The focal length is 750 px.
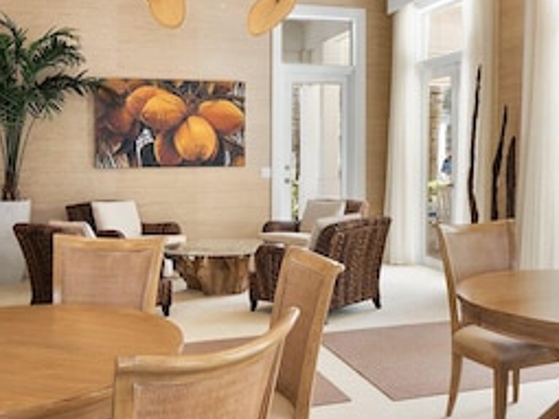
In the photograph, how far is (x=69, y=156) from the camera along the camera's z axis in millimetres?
8127

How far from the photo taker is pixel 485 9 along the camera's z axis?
6.63 m

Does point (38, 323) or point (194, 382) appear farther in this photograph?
point (38, 323)

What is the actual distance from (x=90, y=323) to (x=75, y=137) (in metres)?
5.97

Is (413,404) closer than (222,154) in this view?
Yes

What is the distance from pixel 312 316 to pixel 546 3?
4306 mm

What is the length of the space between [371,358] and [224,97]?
4464mm

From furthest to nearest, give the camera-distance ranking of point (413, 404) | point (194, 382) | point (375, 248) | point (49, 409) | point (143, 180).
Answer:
point (143, 180) → point (375, 248) → point (413, 404) → point (49, 409) → point (194, 382)

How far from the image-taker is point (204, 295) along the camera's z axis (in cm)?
679

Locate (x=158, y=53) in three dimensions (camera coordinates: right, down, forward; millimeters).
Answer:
(-1270, -1679, 8231)

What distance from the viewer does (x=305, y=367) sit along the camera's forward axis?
237 cm

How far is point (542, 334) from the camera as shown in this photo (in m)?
2.46

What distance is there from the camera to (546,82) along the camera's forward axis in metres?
5.66

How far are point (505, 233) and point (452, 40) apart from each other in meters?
4.63

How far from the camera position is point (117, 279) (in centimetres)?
309

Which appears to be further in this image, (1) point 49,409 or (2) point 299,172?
(2) point 299,172

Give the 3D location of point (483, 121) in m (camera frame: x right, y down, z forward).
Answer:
(1.88, -0.81, 6.75)

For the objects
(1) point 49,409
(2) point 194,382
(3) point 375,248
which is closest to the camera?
(2) point 194,382

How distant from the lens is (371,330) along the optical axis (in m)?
5.43

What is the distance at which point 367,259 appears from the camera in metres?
5.94

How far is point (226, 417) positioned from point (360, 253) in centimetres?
439

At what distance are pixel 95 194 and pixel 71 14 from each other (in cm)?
188

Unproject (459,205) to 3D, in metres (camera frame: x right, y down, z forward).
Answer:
(1.77, -0.04, 7.22)
